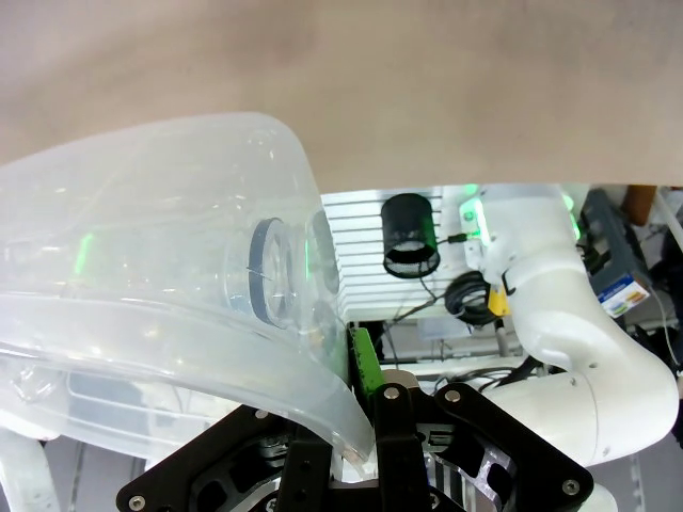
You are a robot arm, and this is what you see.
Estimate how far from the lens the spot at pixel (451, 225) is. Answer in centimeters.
58.5 cm
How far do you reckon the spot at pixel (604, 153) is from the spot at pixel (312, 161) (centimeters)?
28.8 cm
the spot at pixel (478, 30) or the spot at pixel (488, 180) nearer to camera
The spot at pixel (478, 30)
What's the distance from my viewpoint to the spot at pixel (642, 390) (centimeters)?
28.5 cm
